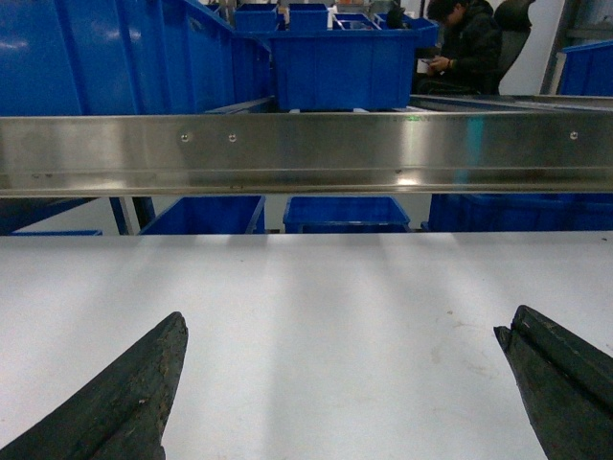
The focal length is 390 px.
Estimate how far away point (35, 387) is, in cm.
33.8
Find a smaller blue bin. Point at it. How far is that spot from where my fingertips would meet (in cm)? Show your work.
Where the fingertips would meet: at (349, 327), depth ≈ 10.0 cm
Smaller blue bin: at (371, 215), depth ≈ 146.8 cm
Ahead = object depth - fingertip depth = 146.8 - 10.0 = 136.8 cm
Right of the fingertips ≈ 20.0 cm
Down from the fingertips ≈ -11.4 cm
Distance = √(ahead² + right² + down²) = √(136.8² + 20.0² + (-11.4)²) = 138.7 cm
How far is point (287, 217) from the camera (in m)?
1.265
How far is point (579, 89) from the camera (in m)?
1.153
